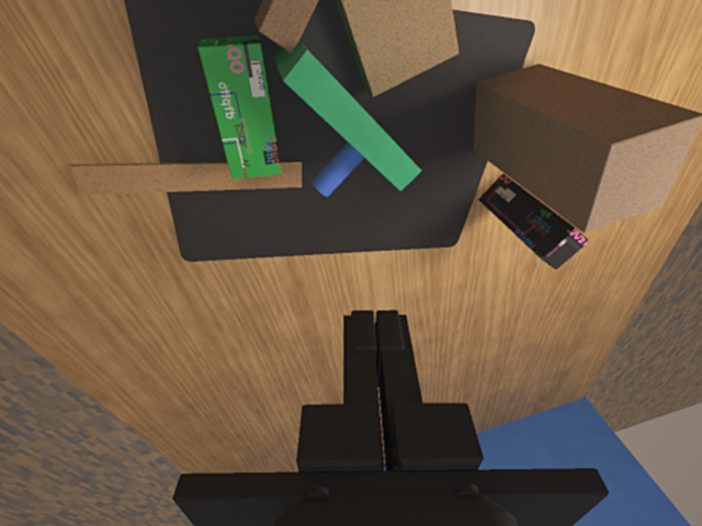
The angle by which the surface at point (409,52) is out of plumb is 90 deg.
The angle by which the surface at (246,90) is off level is 0 deg.
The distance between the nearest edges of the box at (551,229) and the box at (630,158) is 4.5 cm.
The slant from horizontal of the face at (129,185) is 0 deg.
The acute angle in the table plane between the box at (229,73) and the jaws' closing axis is 89 deg.
